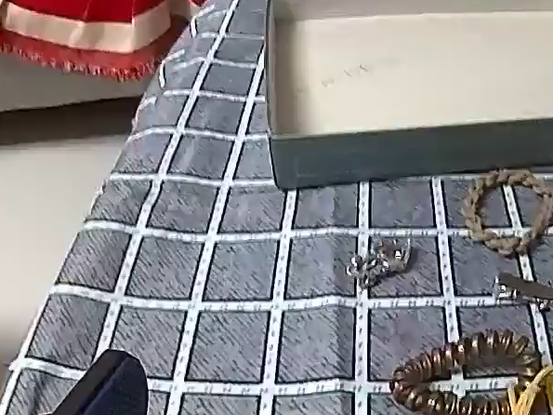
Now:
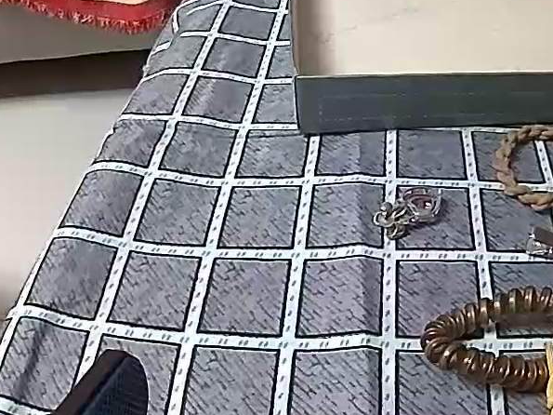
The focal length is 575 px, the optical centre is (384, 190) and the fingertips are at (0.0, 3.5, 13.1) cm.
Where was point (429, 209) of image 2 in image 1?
[398, 258]
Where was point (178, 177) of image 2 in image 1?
[165, 234]
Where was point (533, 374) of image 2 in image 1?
[496, 412]
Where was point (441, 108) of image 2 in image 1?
[411, 158]
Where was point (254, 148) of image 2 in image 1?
[235, 204]
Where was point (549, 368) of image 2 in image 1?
[511, 406]
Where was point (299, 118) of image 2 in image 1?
[276, 175]
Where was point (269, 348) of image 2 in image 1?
[250, 394]
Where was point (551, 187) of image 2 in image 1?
[518, 231]
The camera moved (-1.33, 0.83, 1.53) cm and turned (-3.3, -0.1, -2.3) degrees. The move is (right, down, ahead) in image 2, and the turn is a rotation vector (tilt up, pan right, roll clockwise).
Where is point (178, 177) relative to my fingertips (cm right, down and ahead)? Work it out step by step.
Match in image 1: (165, 234)
Lens distortion: too large to triangulate
Estimated depth ≈ 26.7 cm
Right of the camera ≈ -10.0 cm
Down from the camera ≈ -0.7 cm
From the fingertips = (right, down, depth) − fingertips = (-10.0, -0.7, 26.7) − (0.0, 3.5, 13.1) = (-10.0, -4.2, 13.6) cm
Is that point where the fingertips would close? no
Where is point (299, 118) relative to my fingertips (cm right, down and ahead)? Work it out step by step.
Match in image 1: (276, 175)
Lens distortion: small
Corrected for the turn = (276, 175) rotated by (3.3, 0.1, 2.3) degrees = (278, 137)
Parallax in x = 278 − 299 = -21 px
Pixels from centre = 278 − 384 = -106 px
Depth = (focal length × move right − pixels from centre × move ahead) ÷ parallax = (575 × (-1.33) − (-106) × 1.53) ÷ (-21) = (-764.75 − (-162.18)) ÷ (-21) = -602.57 ÷ (-21) = 28.7 cm
Right of the camera = (x − centre x) × depth ÷ focal length = (299 − 384) × 28.7 ÷ 575 = -4.2 cm
Down from the camera = (y − centre y) × depth ÷ focal length = (118 − 190) × 28.7 ÷ 575 = -3.6 cm
From the fingertips = (right, down, depth) − fingertips = (-4.2, -3.6, 28.7) − (0.0, 3.5, 13.1) = (-4.2, -7.1, 15.6) cm
Is that point where the fingertips would close? no
